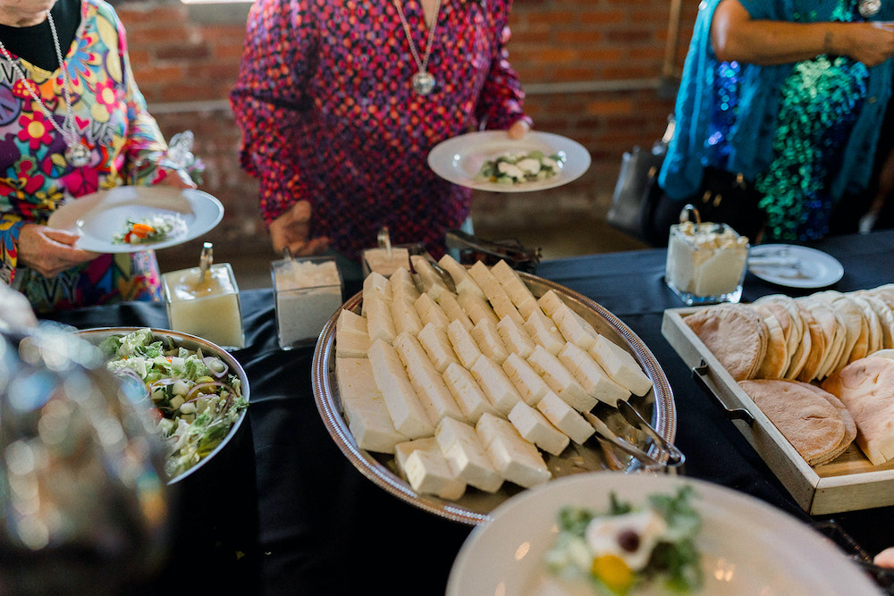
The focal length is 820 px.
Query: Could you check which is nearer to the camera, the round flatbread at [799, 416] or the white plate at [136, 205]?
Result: the round flatbread
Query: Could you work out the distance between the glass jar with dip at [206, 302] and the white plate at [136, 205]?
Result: 28.3 cm
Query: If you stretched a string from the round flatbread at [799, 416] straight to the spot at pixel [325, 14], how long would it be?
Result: 82.5 cm
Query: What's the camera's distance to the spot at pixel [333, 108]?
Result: 125.2 cm
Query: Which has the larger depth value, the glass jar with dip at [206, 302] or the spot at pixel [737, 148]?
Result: the spot at pixel [737, 148]
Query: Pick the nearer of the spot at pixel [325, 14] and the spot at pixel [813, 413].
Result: the spot at pixel [813, 413]
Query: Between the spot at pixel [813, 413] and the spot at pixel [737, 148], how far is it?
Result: 64.1 cm
